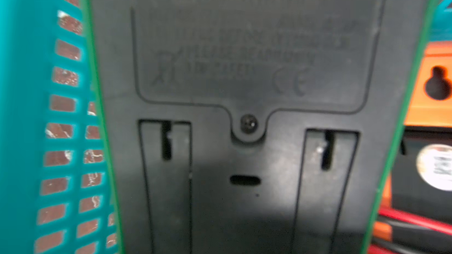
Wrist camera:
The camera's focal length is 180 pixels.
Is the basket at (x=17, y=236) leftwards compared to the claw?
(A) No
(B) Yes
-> B
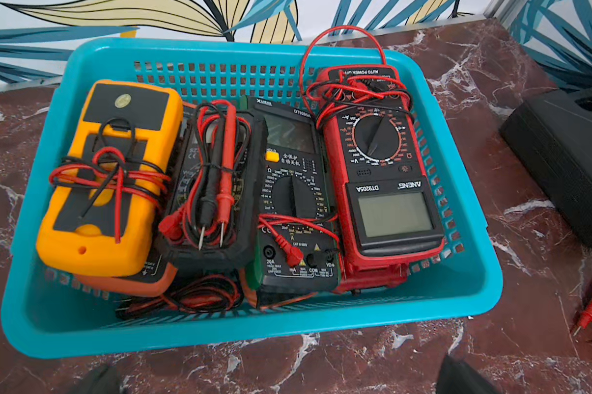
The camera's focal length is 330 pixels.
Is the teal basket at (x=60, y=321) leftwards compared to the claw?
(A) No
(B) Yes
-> B
